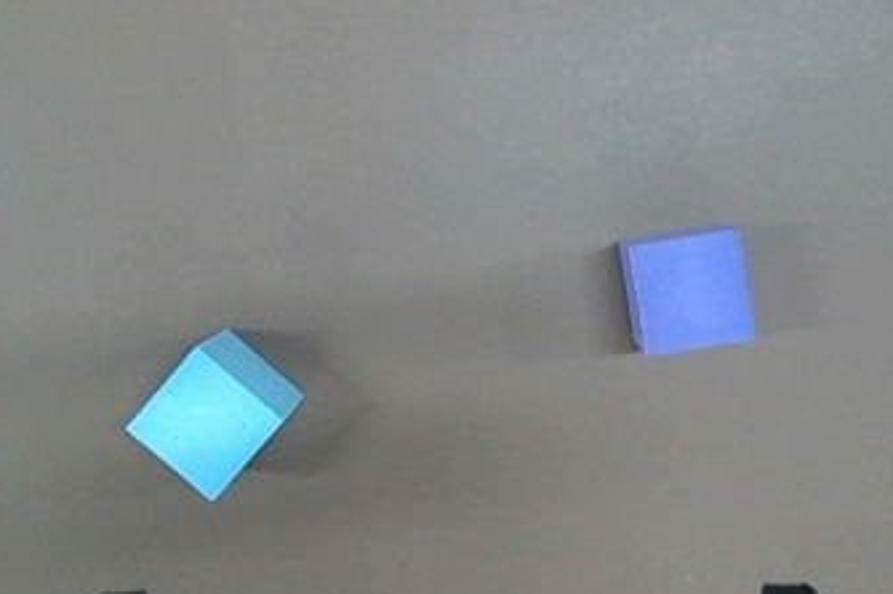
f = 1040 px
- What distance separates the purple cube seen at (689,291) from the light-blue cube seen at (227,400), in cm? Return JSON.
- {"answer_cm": 24.9}
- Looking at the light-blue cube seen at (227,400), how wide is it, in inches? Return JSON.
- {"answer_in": 2.9}
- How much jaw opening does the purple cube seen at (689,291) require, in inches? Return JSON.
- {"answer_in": 2.5}
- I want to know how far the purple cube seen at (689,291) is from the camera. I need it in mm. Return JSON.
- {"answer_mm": 539}
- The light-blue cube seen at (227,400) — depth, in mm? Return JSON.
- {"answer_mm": 544}
